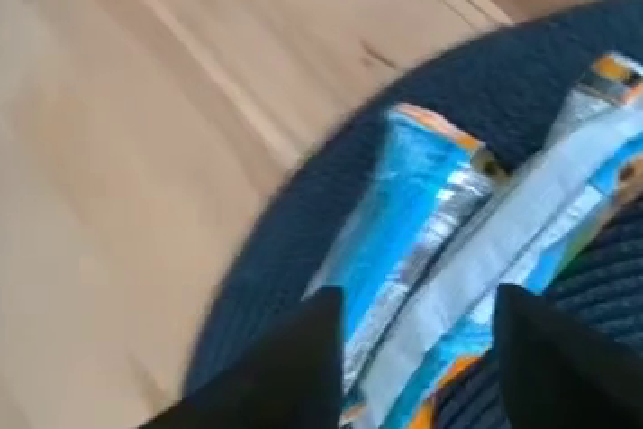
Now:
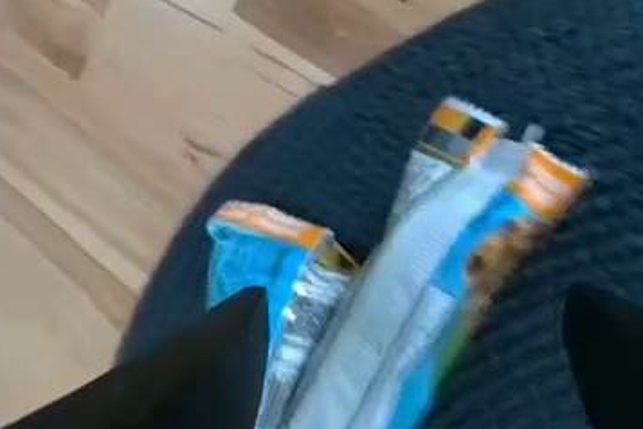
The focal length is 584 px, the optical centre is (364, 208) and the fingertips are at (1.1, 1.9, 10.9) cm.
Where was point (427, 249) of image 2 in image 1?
[586, 158]
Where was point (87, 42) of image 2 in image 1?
out of view
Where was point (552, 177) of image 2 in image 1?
out of view
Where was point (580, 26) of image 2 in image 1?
out of view
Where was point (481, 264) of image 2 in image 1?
[632, 174]
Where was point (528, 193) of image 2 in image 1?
out of view
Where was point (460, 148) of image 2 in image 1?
[618, 92]
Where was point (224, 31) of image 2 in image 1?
out of view
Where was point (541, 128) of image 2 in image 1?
out of view
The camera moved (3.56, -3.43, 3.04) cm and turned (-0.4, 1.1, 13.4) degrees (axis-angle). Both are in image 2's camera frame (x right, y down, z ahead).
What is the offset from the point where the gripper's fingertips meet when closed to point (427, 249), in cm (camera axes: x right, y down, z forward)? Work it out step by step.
Same point in image 1: (586, 158)
Lens distortion: small
With the camera's turn undone = (586, 158) rotated by (0.4, -1.1, -13.4) degrees = (556, 106)
Shift in y = 106 - 249 = -143 px
Pixels from centre = 106 - 208 = -102 px
Depth = (focal length · move down - pixels from centre · move ahead) / shift = (584 · (-3.43) - (-102) · 3.04) / (-143) = (-2003.12 - (-310.08)) / (-143) = -1693.04 / (-143) = 11.8 cm
Right of the camera = (x - centre x) · depth / focal length = (427 - 364) · 11.8 / 584 = 1.3 cm
Down from the camera = (y - centre y) · depth / focal length = (249 - 208) · 11.8 / 584 = 0.8 cm
From the fingertips = (right, down, depth) - fingertips = (1.3, 0.8, 11.8) - (1.1, 1.9, 10.9) = (0.2, -1.1, 0.9) cm
Would the fingertips close on that exact spot? maybe
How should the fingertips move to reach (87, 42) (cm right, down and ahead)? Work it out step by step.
Same point in image 1: out of view, so can't triangulate
Estimated depth ≈ 17.8 cm
Right of the camera = (x - centre x) · depth / focal length = (87 - 364) · 17.8 / 584 = -8.4 cm
Down from the camera = (y - centre y) · depth / focal length = (42 - 208) · 17.8 / 584 = -5.1 cm
From the fingertips = (right, down, depth) - fingertips = (-8.4, -5.1, 17.8) - (1.1, 1.9, 10.9) = (-9.5, -7.0, 6.9) cm
Would the fingertips close on that exact spot? no
